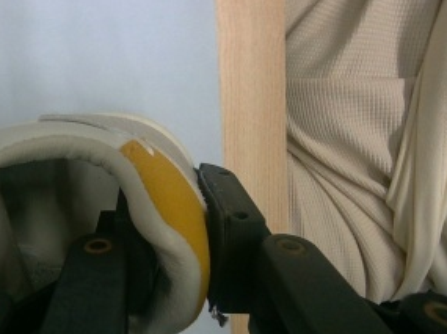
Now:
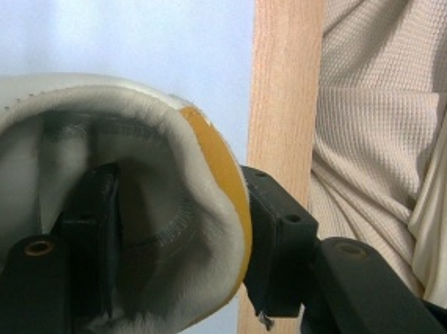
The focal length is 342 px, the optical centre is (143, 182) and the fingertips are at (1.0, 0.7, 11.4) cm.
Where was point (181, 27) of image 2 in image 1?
[149, 43]
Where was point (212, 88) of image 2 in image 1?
[183, 95]
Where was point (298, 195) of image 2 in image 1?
[276, 182]
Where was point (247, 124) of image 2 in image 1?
[220, 122]
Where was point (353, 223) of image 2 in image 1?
[337, 201]
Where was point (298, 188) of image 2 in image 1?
[276, 175]
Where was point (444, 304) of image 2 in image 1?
[424, 270]
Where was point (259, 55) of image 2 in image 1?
[227, 57]
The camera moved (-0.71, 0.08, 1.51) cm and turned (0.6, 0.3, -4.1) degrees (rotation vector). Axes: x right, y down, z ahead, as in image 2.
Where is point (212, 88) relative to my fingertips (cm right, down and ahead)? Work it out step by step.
Match in image 1: (183, 95)
Lens distortion: small
With the camera's turn undone = (183, 95) rotated by (-0.6, -0.3, 4.1) degrees = (187, 102)
Parallax in x = 187 − 212 = -25 px
Pixels from centre = 187 − 143 = 44 px
Depth = (focal length × move right − pixels from centre × move ahead) / parallax = (342 × (-0.71) − 44 × 1.51) / (-25) = (-242.82 − 66.44) / (-25) = -309.26 / (-25) = 12.4 cm
Right of the camera = (x − centre x) × depth / focal length = (212 − 143) × 12.4 / 342 = 2.5 cm
Down from the camera = (y − centre y) × depth / focal length = (88 − 182) × 12.4 / 342 = -3.4 cm
From the fingertips = (right, down, depth) − fingertips = (2.5, -3.4, 12.4) − (1.0, 0.7, 11.4) = (1.5, -4.1, 1.0) cm
Between the fingers? no
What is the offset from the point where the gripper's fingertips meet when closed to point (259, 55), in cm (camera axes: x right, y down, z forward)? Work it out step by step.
Match in image 1: (227, 57)
Lens distortion: small
With the camera's turn undone = (227, 57) rotated by (-0.6, -0.3, 4.1) degrees = (233, 67)
Parallax in x = 233 − 259 = -26 px
Pixels from centre = 233 − 143 = 90 px
Depth = (focal length × move right − pixels from centre × move ahead) / parallax = (342 × (-0.71) − 90 × 1.51) / (-26) = (-242.82 − 135.9) / (-26) = -378.72 / (-26) = 14.6 cm
Right of the camera = (x − centre x) × depth / focal length = (259 − 143) × 14.6 / 342 = 5.0 cm
Down from the camera = (y − centre y) × depth / focal length = (55 − 182) × 14.6 / 342 = -5.4 cm
From the fingertips = (right, down, depth) − fingertips = (5.0, -5.4, 14.6) − (1.0, 0.7, 11.4) = (4.0, -6.1, 3.2) cm
Between the fingers? no
